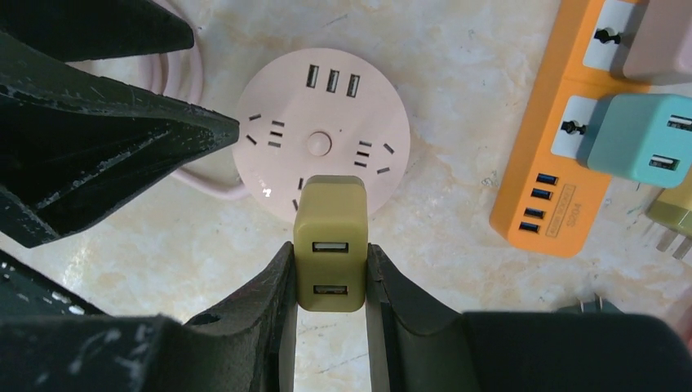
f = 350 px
- What's the distance from my viewpoint to pixel column 50, row 272 (cm)? Digits only.
= 27.7
- What depth does the camera see pixel column 369, row 60 at (cm)? Digits only.
= 22.4
- Estimate how far from the lens pixel column 16, row 139 is. (Unit: cm) Digits only.
= 10.0
